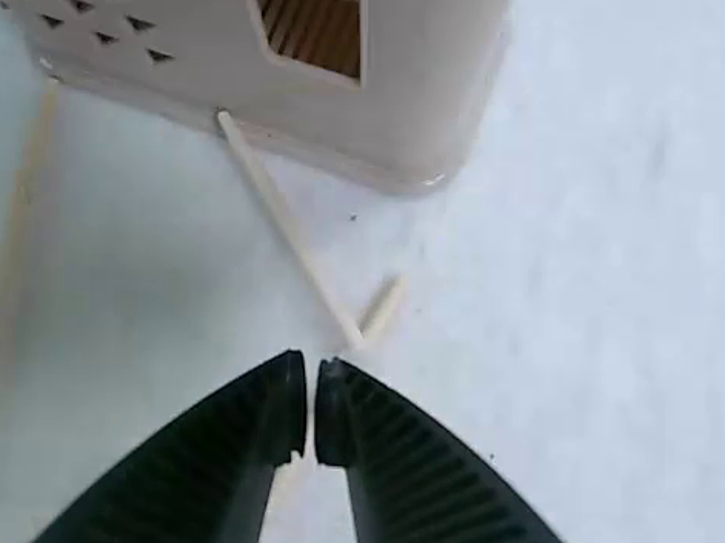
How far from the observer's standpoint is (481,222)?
0.692ft

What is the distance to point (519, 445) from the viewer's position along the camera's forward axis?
19.6cm

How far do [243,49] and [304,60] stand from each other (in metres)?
0.015

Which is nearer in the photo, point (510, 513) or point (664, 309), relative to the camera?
point (510, 513)

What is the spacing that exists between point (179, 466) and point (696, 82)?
0.195m

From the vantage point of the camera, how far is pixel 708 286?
0.204m

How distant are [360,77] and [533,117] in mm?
81

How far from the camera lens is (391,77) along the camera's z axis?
0.150m

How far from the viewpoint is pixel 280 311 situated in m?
0.206

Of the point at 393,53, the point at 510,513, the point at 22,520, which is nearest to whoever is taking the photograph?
the point at 510,513

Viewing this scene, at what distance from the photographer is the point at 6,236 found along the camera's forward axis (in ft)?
0.701

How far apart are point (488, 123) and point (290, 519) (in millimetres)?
132

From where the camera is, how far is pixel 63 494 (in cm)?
19.5

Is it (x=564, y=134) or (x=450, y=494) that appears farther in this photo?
(x=564, y=134)

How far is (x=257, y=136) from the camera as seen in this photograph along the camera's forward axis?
0.214 meters

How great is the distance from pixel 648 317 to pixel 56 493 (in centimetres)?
17.7

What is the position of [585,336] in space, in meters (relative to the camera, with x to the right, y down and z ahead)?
(0.065, 0.019, 0.202)

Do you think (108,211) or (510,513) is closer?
(510,513)

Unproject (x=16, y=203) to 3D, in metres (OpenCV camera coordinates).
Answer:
(-0.108, -0.021, 0.216)

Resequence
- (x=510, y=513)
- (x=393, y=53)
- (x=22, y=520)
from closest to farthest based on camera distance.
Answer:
(x=510, y=513)
(x=393, y=53)
(x=22, y=520)

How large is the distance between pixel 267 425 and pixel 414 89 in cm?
8.1

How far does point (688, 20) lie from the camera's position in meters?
0.223

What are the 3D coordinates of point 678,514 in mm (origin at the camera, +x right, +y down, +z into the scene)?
(86, 67, 190)
